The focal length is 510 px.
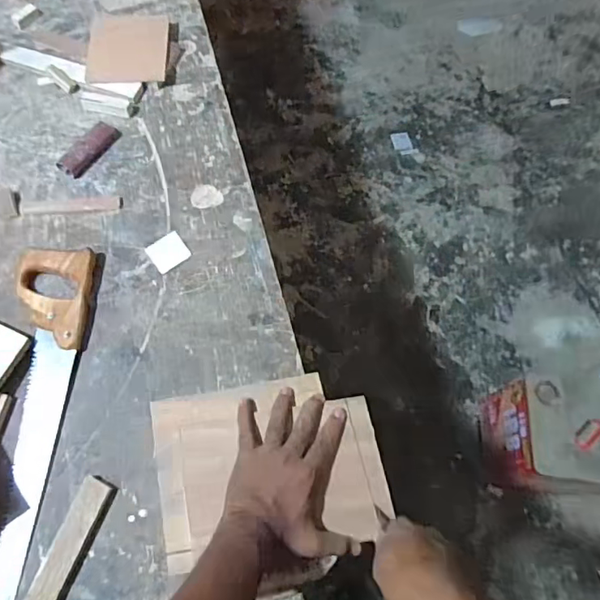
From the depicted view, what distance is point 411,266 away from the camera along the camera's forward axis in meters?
1.636

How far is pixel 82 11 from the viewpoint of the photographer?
0.871 m

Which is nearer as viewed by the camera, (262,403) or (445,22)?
(262,403)

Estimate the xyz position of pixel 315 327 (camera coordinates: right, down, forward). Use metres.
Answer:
(0.038, 0.083, 1.513)

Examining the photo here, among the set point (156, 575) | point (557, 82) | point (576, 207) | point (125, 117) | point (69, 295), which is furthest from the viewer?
point (557, 82)

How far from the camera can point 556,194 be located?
1.833 meters

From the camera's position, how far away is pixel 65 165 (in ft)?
2.337

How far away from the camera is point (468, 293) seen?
5.456ft

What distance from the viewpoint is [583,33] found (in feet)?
7.034

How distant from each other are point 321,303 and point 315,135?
0.666 meters

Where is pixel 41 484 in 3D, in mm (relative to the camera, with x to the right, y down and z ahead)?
(-301, 216, 555)

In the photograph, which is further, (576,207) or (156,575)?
(576,207)

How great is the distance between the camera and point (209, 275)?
689mm

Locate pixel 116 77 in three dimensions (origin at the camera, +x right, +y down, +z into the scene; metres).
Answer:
(-0.303, -0.366, 0.793)

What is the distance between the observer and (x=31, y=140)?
73.9cm

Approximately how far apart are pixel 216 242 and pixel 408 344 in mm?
991

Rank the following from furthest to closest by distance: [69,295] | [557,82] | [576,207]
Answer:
[557,82] → [576,207] → [69,295]

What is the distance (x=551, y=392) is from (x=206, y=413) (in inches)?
37.28

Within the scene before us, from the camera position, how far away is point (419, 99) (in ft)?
6.373

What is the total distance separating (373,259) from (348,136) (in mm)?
518

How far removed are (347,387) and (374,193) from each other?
2.226 feet

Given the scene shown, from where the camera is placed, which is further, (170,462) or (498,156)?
(498,156)

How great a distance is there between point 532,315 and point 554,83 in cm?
98.5
